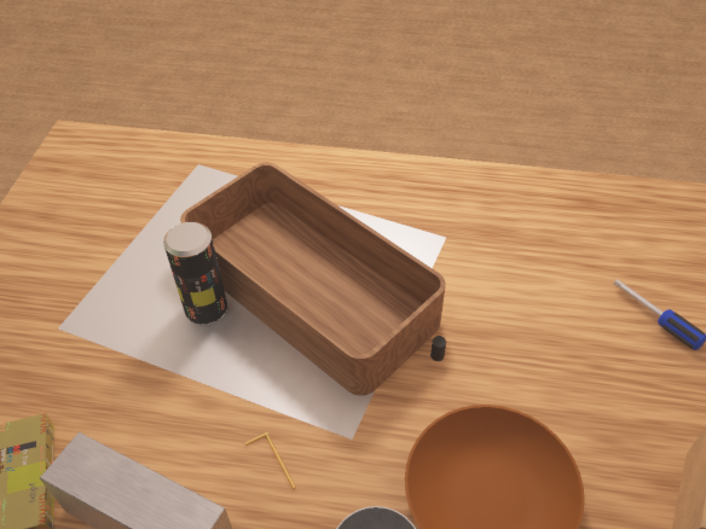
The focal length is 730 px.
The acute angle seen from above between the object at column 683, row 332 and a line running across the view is 50°.
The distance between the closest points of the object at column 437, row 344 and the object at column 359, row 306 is 1.5 cm.
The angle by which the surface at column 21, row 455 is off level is 0°.
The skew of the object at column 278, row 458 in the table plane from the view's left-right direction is 61°.
